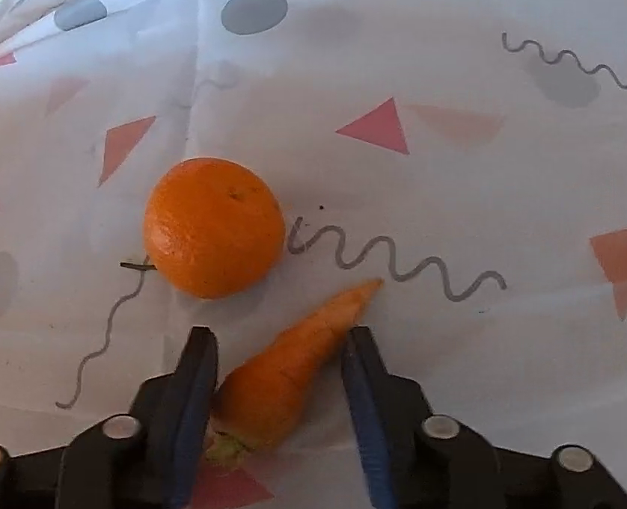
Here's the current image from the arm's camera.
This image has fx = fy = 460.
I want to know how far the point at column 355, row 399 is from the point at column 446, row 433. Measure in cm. ~2.9 cm
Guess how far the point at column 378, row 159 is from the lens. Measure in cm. ~14.8 cm
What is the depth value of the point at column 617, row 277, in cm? ~11.7 cm
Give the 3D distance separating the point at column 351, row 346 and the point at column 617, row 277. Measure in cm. ~8.4 cm
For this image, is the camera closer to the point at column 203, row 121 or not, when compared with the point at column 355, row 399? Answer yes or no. no
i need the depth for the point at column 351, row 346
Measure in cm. ~11.2 cm
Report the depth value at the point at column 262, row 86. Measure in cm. ~16.8 cm
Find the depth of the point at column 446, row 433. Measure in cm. ~7.8 cm
